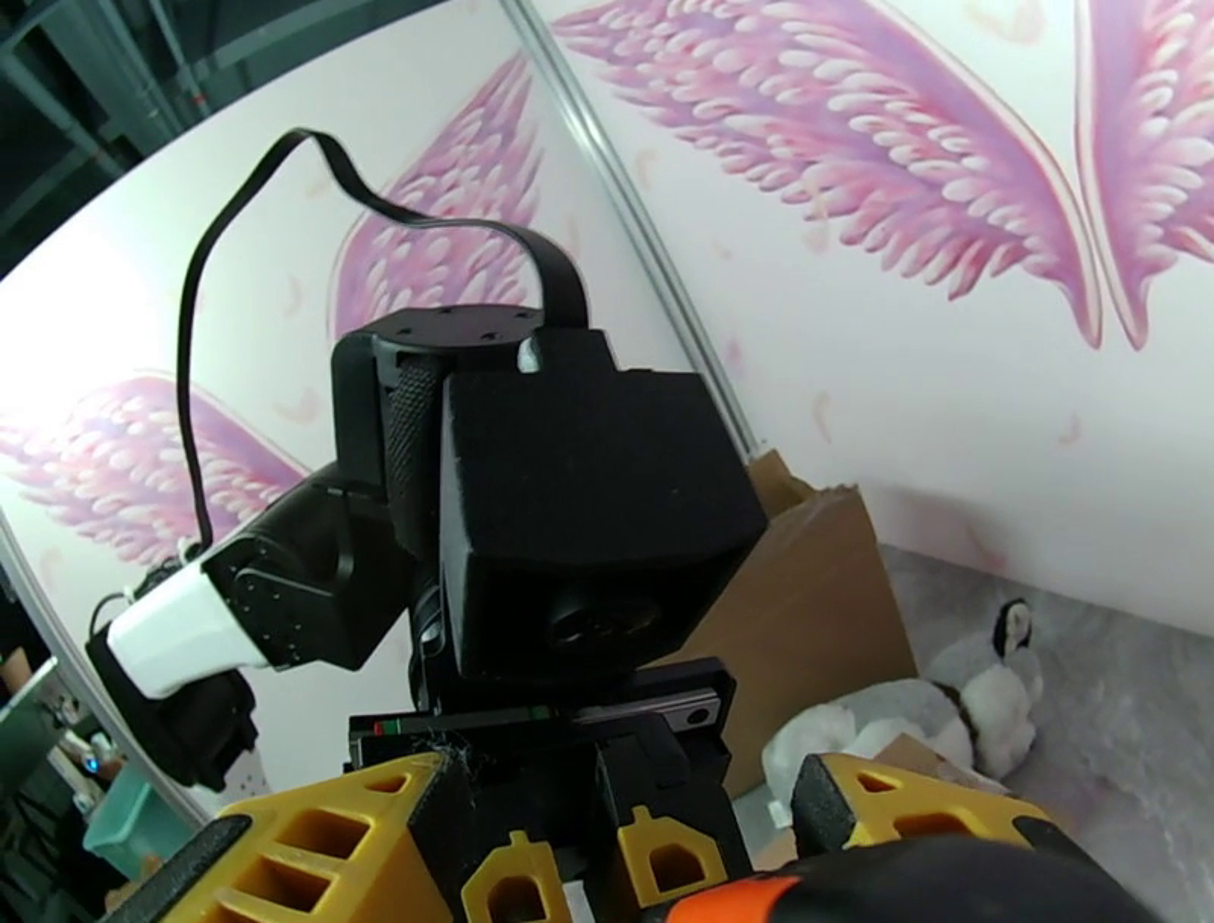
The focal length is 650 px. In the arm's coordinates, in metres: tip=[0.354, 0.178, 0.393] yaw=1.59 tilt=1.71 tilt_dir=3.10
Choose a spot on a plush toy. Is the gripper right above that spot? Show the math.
Plush toy: at (967, 709)
Going straight down, the gripper lands at: (641, 783)
Error right in the image: about 0.136 m
Error up in the image: about 0.246 m
Image right, in the arm's axes = (cos(yaw), sin(yaw)) = (cos(1.59), sin(1.59)) = (-0.019, 1.000)
Image up, in the arm's axes = (-sin(yaw), cos(yaw)) = (-1.000, -0.019)
Move = error right * image right + error up * image up = 0.136 * (-0.019, 1.000) + 0.246 * (-1.000, -0.019) = (-0.249, 0.131) m
Goal = tip + move = (0.354, 0.178) + (-0.249, 0.131) = (0.105, 0.309) m
Length of the move = sqrt((-0.249)^2 + 0.131^2) = 0.281 m
Lined up (within 0.02 m)? 0.281 >= 0.02, so no
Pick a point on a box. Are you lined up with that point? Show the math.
Box: at (803, 626)
Going straight down, the gripper lands at: (641, 783)
Error right in the image: about 0.043 m
Error up in the image: about 0.360 m
Image right, in the arm's axes = (cos(yaw), sin(yaw)) = (cos(1.59), sin(1.59)) = (-0.019, 1.000)
Image up, in the arm's axes = (-sin(yaw), cos(yaw)) = (-1.000, -0.019)
Move = error right * image right + error up * image up = 0.043 * (-0.019, 1.000) + 0.360 * (-1.000, -0.019) = (-0.361, 0.036) m
Goal = tip + move = (0.354, 0.178) + (-0.361, 0.036) = (-0.007, 0.214) m
Length of the move = sqrt((-0.361)^2 + 0.036^2) = 0.363 m
Lined up (within 0.02 m)? 0.363 >= 0.02, so no
